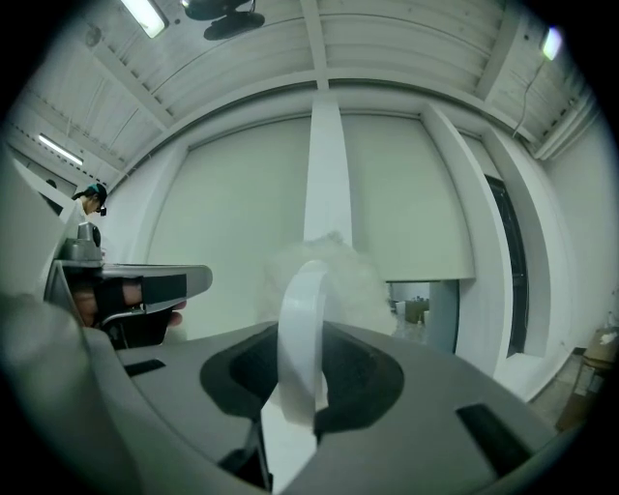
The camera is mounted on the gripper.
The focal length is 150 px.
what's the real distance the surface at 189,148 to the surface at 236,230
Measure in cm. About 154.0 centimeters.
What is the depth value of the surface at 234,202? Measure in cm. 103.2 centimeters.
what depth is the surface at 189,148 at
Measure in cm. Around 133.3 centimeters.
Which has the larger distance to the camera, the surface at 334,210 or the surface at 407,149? The surface at 407,149, I'd say.
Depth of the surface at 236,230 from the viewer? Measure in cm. 97.9 centimeters.
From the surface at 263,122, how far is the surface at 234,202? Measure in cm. About 93.6 centimeters.
